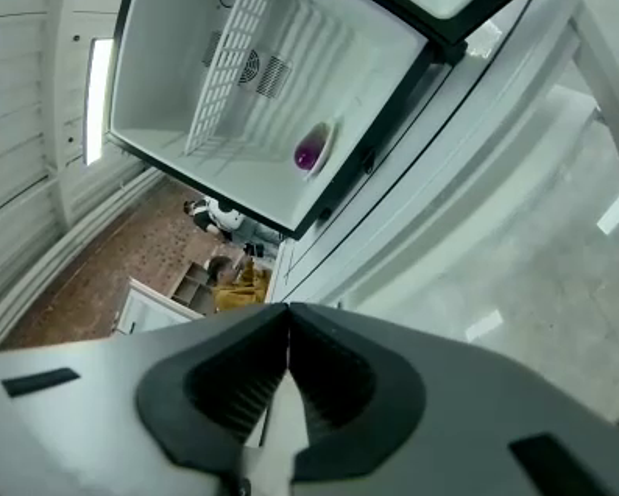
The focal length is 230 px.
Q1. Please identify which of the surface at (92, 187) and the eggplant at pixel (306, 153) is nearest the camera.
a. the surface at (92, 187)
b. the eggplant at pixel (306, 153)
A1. b.

